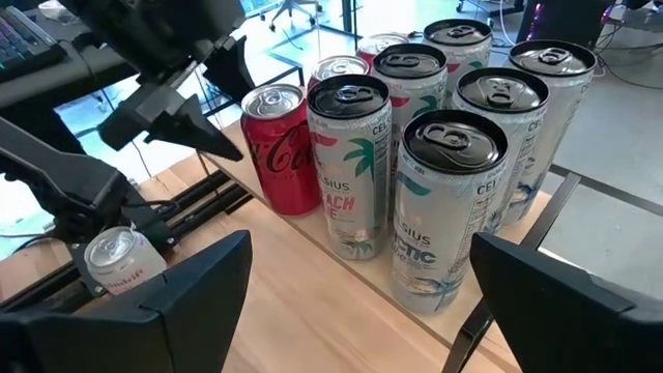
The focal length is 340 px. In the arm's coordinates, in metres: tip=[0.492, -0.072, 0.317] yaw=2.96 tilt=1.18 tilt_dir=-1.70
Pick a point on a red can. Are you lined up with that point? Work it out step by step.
Red can: pixel (275, 127)
Where the gripper would land if it went straight down: below the image
Offset right in the image ≈ -0.072 m
Offset up in the image ≈ 0.169 m
Image right, in the arm's axes = (cos(yaw), sin(yaw)) = (cos(2.96), sin(2.96)) = (-0.984, 0.181)
Image up, in the arm's axes = (-sin(yaw), cos(yaw)) = (-0.181, -0.984)
Move = offset right × image right + offset up × image up = -0.072 × (-0.984, 0.181) + 0.169 × (-0.181, -0.984) = (0.040, -0.179) m
Target = tip + move = (0.492, -0.072) + (0.040, -0.179) = (0.532, -0.251) m
Distance to move = √(0.040² + (-0.179)²) = 0.183 m
Lined up (within 0.02 m)? 0.183 ≥ 0.02, so no
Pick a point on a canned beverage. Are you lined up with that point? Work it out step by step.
Canned beverage: pixel (348, 98)
Where the gripper would land if it went straight down: below the image
Offset right in the image ≈ -0.007 m
Offset up in the image ≈ 0.131 m
Image right, in the arm's axes = (cos(yaw), sin(yaw)) = (cos(2.96), sin(2.96)) = (-0.984, 0.181)
Image up, in the arm's axes = (-sin(yaw), cos(yaw)) = (-0.181, -0.984)
Move = offset right × image right + offset up × image up = -0.007 × (-0.984, 0.181) + 0.131 × (-0.181, -0.984) = (-0.017, -0.130) m
Target = tip + move = (0.492, -0.072) + (-0.017, -0.130) = (0.475, -0.202) m
Distance to move = √((-0.017)² + (-0.130)²) = 0.131 m
Lined up (within 0.02 m)? 0.131 ≥ 0.02, so no
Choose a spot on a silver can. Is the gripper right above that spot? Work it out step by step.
Silver can: pixel (410, 63)
Where the gripper would land if it went straight down: below the image
Offset right in the image ≈ 0.040 m
Offset up in the image ≈ 0.172 m
Image right, in the arm's axes = (cos(yaw), sin(yaw)) = (cos(2.96), sin(2.96)) = (-0.984, 0.181)
Image up, in the arm's axes = (-sin(yaw), cos(yaw)) = (-0.181, -0.984)
Move = offset right × image right + offset up × image up = 0.040 × (-0.984, 0.181) + 0.172 × (-0.181, -0.984) = (-0.070, -0.162) m
Target = tip + move = (0.492, -0.072) + (-0.070, -0.162) = (0.422, -0.234) m
Distance to move = √((-0.070)² + (-0.162)²) = 0.176 m
Lined up (within 0.02 m)? 0.176 ≥ 0.02, so no
